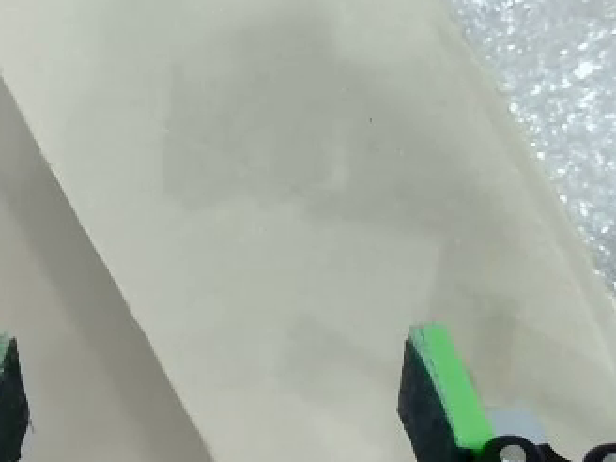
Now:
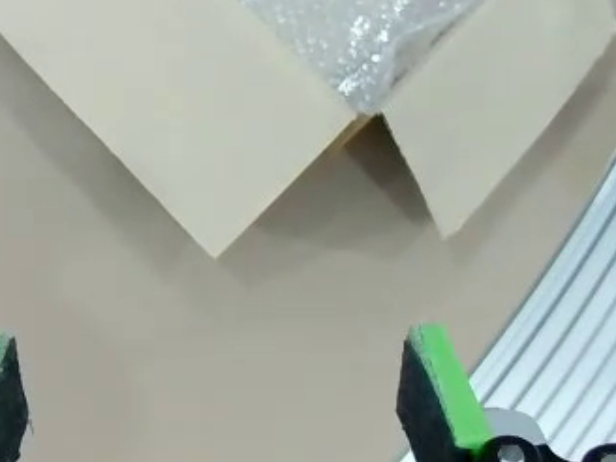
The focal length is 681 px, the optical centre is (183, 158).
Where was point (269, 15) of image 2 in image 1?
[510, 82]
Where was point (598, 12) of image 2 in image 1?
out of view
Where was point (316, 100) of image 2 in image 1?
[601, 389]
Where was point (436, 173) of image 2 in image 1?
out of view
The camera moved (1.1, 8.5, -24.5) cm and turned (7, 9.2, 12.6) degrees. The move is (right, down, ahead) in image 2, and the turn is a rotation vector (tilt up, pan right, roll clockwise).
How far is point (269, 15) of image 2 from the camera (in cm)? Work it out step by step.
Match in image 1: (510, 82)
Lens distortion: too large to triangulate
Estimated depth ≈ 48.7 cm
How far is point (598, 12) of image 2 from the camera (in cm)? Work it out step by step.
Match in image 1: out of view, so can't triangulate
Estimated depth ≈ 44.8 cm
